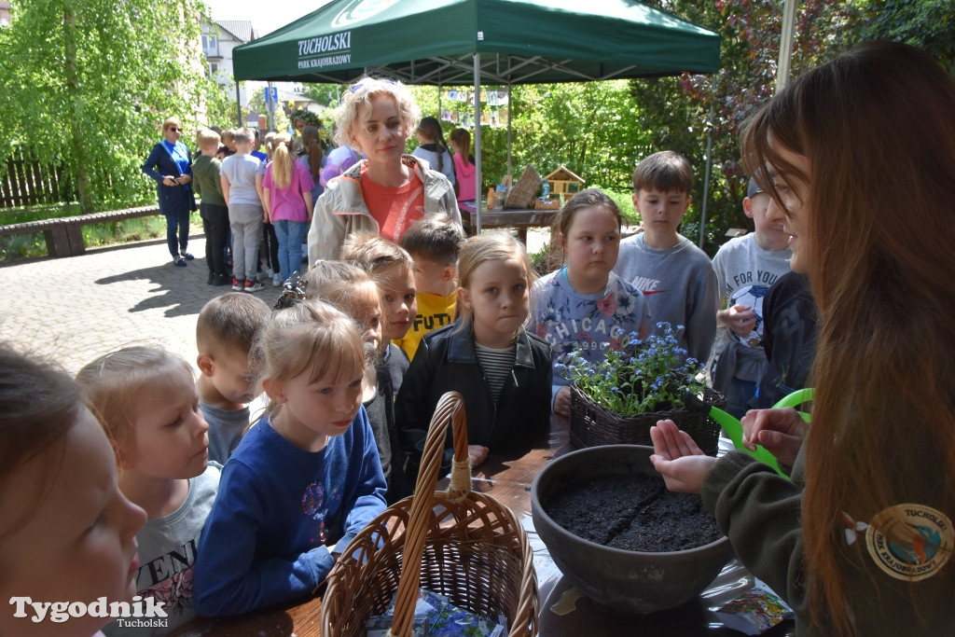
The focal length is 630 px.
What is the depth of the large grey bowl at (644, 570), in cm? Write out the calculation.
Opposite edges: (560, 456), (684, 603)
True size: about 31.9 cm
Apparent size = sqrt((684 - 560)^2 + (603 - 456)^2) = 192 px
Distance = focal length * true size / apparent size = 630 * 31.9 / 192 = 104.7 cm
